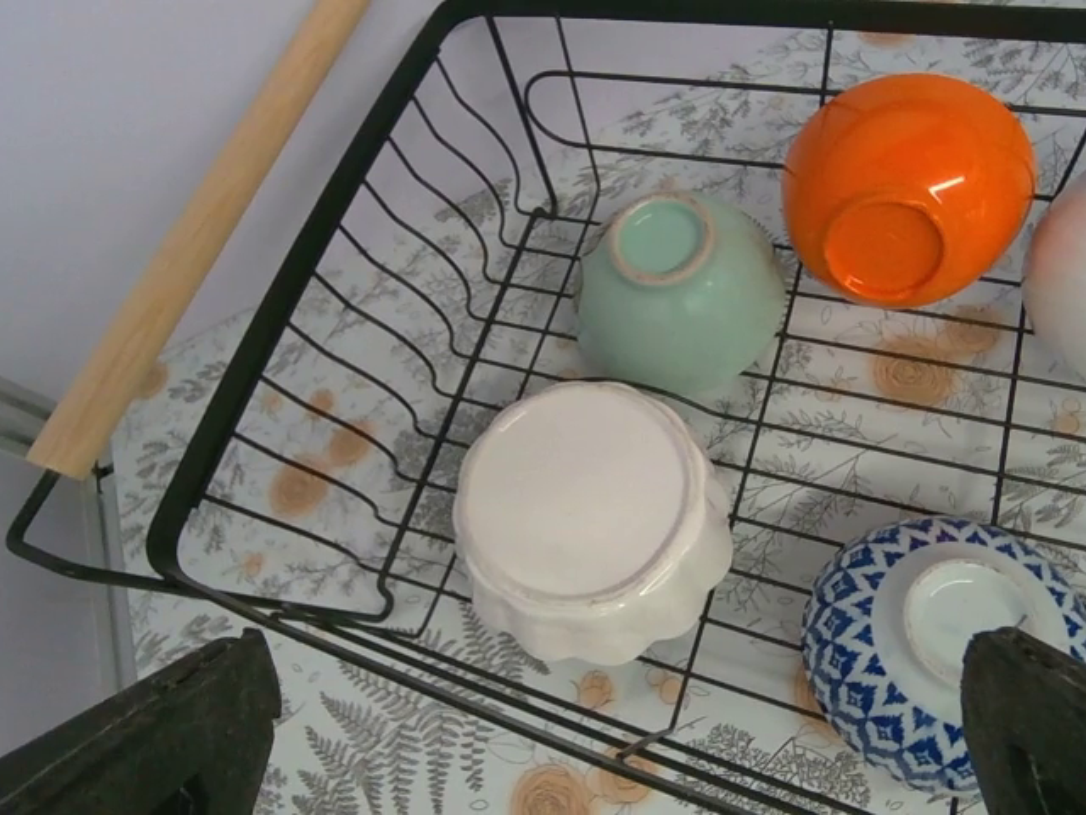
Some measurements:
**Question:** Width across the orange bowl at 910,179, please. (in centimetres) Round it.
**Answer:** Approx. 11 cm

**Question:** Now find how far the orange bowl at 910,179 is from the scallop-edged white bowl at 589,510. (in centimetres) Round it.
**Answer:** Approx. 20 cm

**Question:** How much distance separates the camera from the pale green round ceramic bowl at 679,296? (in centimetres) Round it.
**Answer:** Approx. 36 cm

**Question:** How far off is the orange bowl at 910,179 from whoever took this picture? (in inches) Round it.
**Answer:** Approx. 13 in

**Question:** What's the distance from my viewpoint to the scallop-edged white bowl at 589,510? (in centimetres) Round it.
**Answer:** Approx. 33 cm

